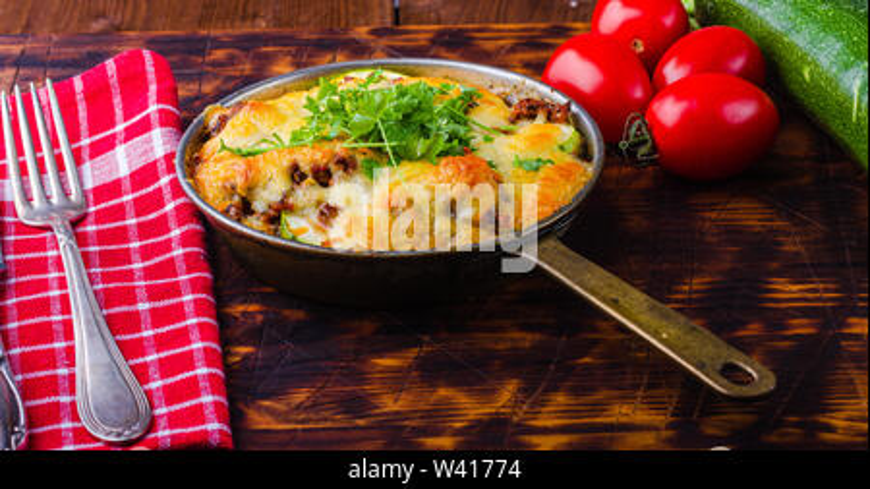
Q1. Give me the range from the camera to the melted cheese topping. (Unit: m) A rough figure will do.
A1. 0.58

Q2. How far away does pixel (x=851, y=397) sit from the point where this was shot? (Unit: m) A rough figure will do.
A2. 0.56

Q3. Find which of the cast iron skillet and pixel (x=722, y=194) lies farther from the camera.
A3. pixel (x=722, y=194)

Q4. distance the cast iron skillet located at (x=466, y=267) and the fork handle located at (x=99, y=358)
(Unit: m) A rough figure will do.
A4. 0.16

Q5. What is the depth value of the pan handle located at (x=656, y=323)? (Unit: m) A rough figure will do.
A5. 0.53

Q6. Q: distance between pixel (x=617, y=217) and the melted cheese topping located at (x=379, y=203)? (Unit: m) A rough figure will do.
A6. 0.14

